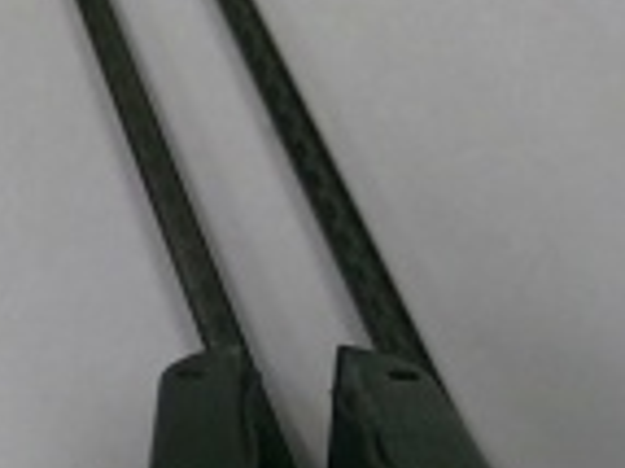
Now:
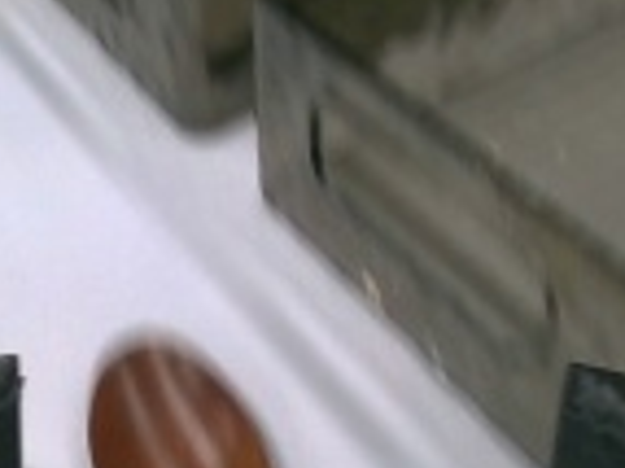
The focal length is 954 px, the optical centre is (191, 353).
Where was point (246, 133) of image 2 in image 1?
out of view
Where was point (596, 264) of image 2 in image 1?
out of view
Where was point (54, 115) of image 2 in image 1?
out of view
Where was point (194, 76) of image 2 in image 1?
out of view
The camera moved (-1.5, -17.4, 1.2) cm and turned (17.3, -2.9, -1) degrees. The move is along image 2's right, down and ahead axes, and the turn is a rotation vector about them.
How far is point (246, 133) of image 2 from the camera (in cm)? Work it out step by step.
Match in image 1: out of view, so can't triangulate
Estimated depth ≈ 32.3 cm
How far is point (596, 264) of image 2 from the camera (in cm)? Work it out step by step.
Match in image 1: out of view, so can't triangulate
Estimated depth ≈ 17.7 cm
